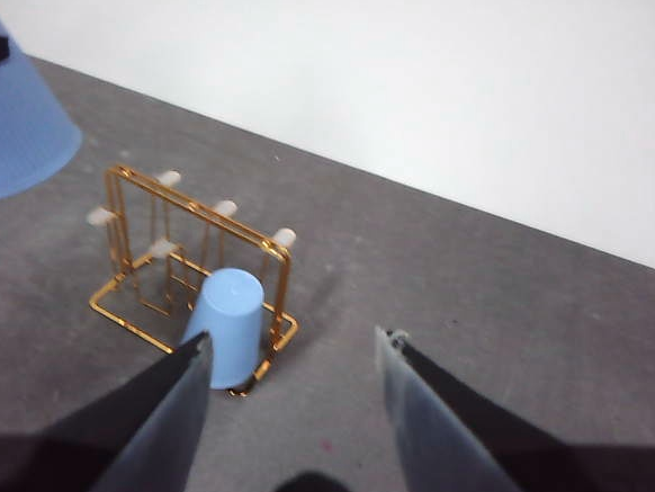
(1) would 30 inches of forward travel leave the gripper short of the rack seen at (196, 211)
(yes/no)
Solution: no
(2) would 20 inches of forward travel leave the gripper short of the racked cup
(yes/no)
Solution: no
(3) How much lateral travel brings the tool tip in line with the racked cup? In inches, please.
Solution: left: 2.8
(4) Is the rack to the gripper's left or to its right?
Solution: left
